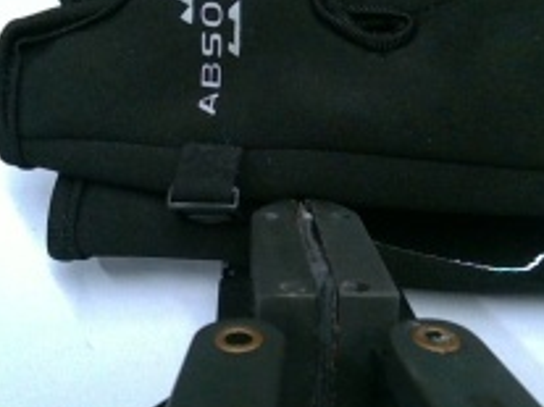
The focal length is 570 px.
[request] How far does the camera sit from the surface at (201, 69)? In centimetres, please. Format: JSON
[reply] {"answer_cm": 11.0}
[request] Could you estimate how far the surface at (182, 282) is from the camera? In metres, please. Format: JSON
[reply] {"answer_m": 0.122}
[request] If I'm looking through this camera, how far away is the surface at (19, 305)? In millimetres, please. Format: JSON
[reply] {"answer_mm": 123}
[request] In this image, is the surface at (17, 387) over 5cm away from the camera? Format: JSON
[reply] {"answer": true}
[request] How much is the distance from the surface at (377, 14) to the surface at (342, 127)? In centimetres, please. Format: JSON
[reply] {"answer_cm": 2.2}
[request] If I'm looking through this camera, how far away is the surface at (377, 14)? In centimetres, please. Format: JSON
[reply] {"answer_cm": 10.6}
